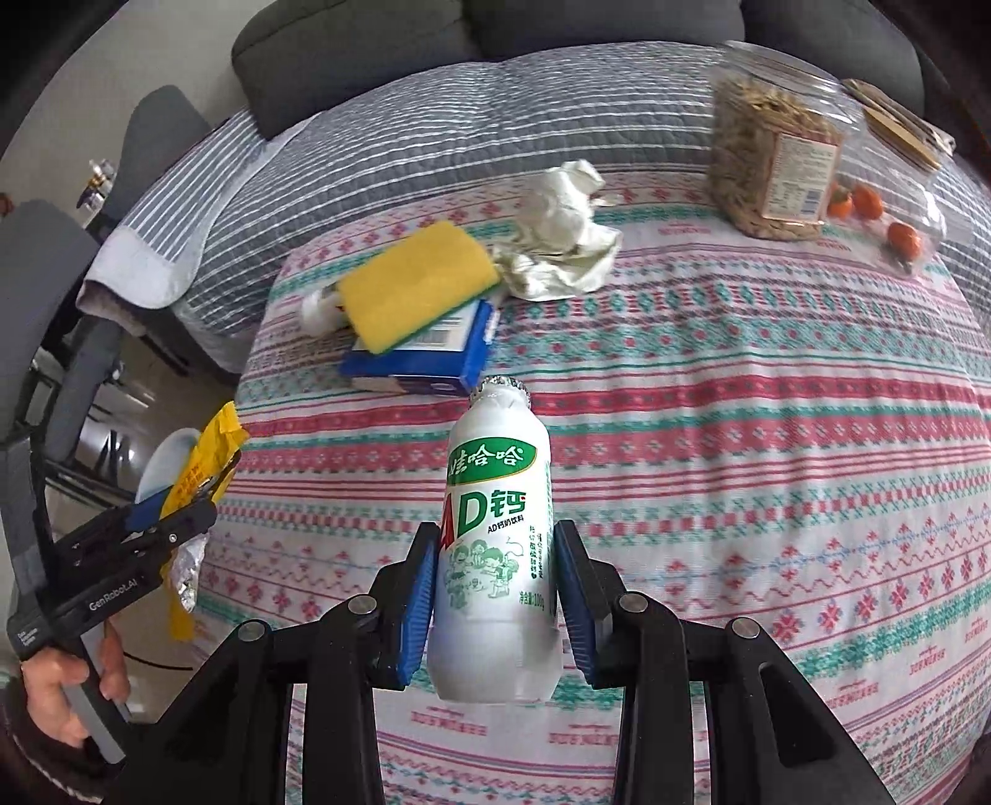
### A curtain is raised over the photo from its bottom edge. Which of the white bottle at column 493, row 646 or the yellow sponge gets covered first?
the white bottle

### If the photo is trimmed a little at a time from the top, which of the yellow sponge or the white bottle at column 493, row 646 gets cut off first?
the yellow sponge

